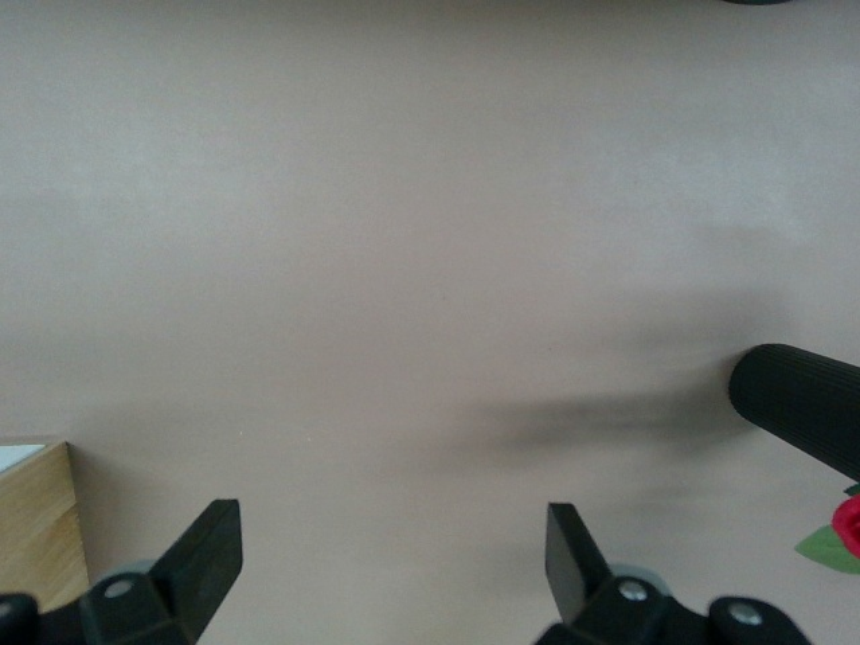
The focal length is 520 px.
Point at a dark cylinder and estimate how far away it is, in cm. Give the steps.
Pixel: (789, 390)
Opposite edges: (787, 441), (832, 360)
Span in pixels = √((832 - 787)² + (441 - 360)²) = 93 px
True span ≈ 8.1 cm
Depth = focal length × true span / span in pixels = 520 × 8.1 / 93 = 45.3 cm
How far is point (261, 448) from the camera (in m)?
0.54
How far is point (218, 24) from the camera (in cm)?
46.5
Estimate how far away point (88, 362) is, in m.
0.52
